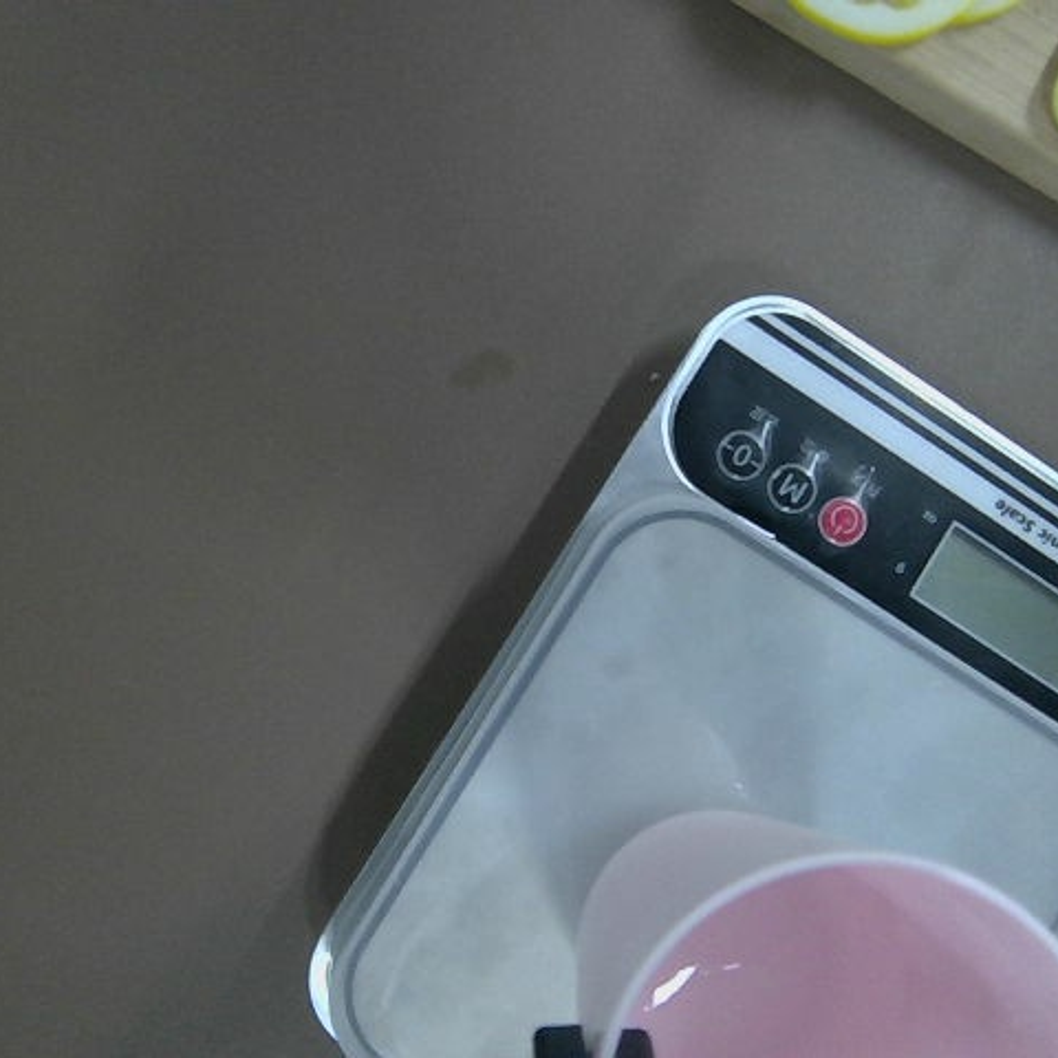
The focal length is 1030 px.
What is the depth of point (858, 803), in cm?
22.8
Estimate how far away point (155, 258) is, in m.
0.249
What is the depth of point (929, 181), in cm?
26.5
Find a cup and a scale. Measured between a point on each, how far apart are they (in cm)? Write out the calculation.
Cup: pixel (847, 970), depth ≈ 22.0 cm
Scale: pixel (693, 664), depth ≈ 22.5 cm
Gap in the image plane ≈ 7.3 cm
Depth gap = 22.5 − 22.0 = 0.5 cm
Straight-line distance = √(gap in the image plane² + depth gap²) = √(7.3² + 0.5²) = 7.3 cm
